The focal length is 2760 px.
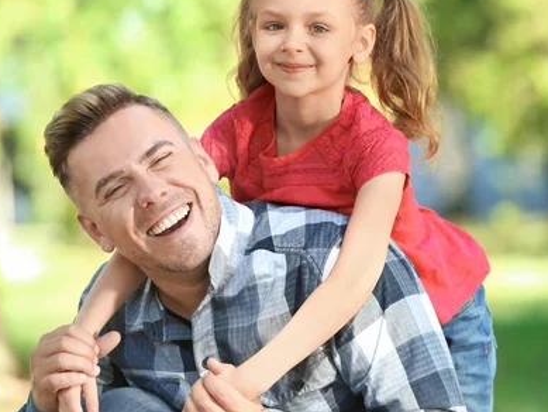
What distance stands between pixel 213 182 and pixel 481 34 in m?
39.5

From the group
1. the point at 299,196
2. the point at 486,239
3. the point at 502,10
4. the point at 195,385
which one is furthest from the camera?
the point at 486,239

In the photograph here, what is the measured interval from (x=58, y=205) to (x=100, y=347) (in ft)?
189

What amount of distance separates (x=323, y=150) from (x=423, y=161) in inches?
21.5

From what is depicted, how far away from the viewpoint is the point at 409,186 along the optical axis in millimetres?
6207

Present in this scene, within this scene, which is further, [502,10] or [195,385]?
[502,10]

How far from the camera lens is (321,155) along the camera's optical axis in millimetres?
6276

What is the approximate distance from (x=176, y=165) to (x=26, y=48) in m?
32.9

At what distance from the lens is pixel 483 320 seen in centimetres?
657

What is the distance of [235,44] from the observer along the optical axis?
7068 millimetres

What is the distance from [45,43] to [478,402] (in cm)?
1625

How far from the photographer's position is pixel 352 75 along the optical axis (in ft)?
22.1

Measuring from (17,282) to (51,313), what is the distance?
1224 cm

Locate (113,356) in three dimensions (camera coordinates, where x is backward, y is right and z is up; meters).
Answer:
(-6.05, -0.35, -0.33)

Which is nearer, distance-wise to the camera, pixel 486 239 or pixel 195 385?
pixel 195 385

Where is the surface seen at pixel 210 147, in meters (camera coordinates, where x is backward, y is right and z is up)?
(-6.68, -0.15, 0.14)

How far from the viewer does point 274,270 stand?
561 cm

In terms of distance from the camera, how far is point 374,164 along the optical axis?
594cm

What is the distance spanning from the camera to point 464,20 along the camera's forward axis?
43.2 m

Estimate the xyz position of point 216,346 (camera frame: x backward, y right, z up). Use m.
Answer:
(-5.65, -0.12, -0.29)

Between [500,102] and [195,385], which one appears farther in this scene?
[500,102]

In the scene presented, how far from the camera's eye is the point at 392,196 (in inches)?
230

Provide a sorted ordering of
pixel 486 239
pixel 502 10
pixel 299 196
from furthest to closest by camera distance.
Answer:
pixel 486 239, pixel 502 10, pixel 299 196
